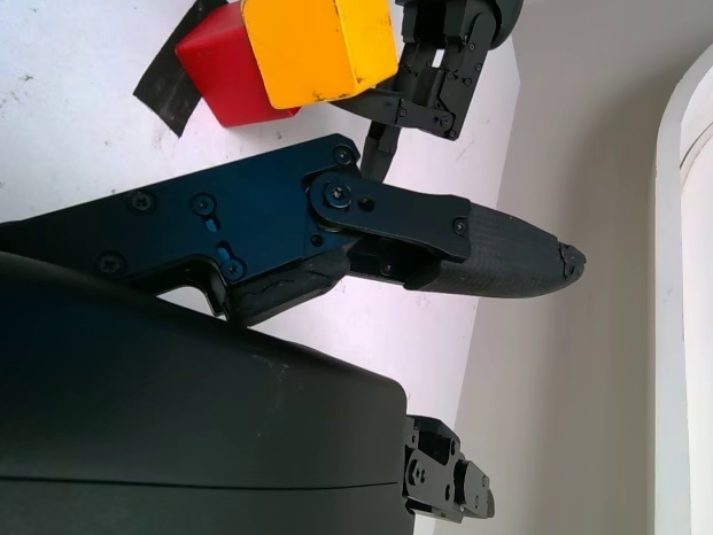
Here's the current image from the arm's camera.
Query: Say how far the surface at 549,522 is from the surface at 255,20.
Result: 0.923 m
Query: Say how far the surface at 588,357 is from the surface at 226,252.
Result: 0.954 m
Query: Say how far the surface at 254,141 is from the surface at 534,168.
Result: 0.941 m
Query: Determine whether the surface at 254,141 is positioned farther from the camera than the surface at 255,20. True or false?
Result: true
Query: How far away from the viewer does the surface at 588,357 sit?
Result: 0.881 m
